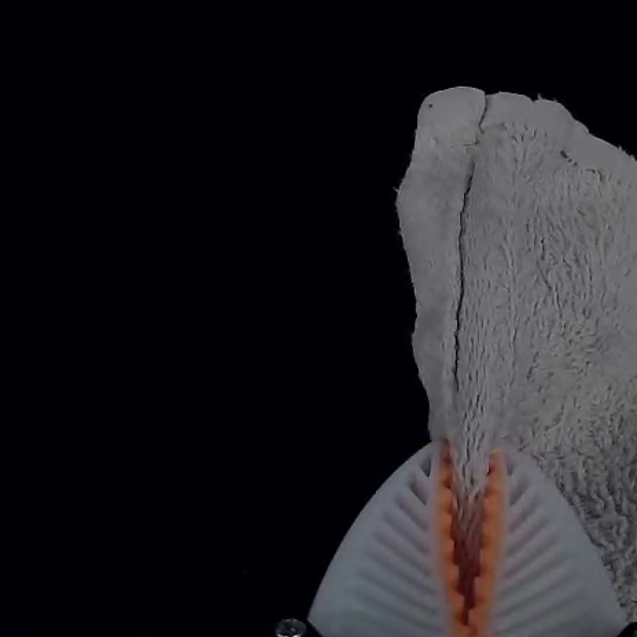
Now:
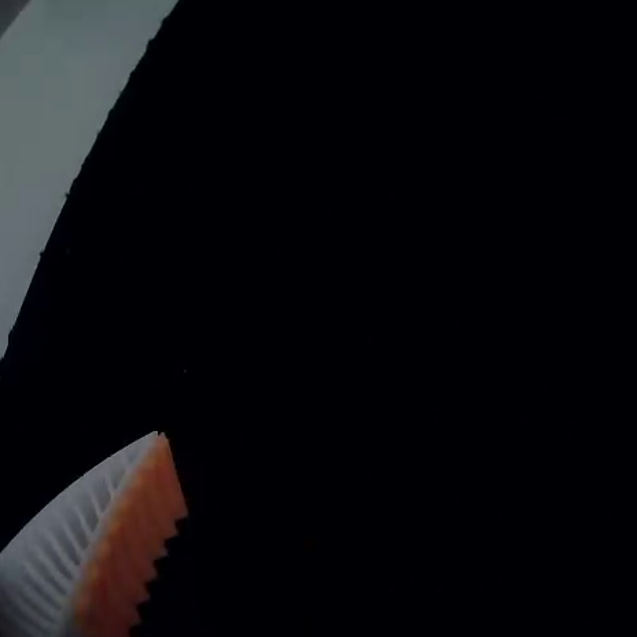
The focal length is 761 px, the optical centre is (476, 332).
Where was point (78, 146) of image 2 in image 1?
out of view
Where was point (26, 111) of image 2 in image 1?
out of view
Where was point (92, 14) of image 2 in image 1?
out of view
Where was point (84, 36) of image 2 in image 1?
out of view
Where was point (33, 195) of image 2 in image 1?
out of view
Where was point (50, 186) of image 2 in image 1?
out of view
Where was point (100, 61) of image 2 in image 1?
out of view
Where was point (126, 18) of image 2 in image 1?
out of view
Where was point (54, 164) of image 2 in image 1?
out of view
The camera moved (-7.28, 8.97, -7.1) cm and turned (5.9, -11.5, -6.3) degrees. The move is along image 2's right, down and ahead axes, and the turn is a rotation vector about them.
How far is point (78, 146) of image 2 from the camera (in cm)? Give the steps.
In image 1: out of view, so can't triangulate
Depth by eye ~ 34.1 cm
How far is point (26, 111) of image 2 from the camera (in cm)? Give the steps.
In image 1: out of view, so can't triangulate
Depth by eye ~ 37.1 cm
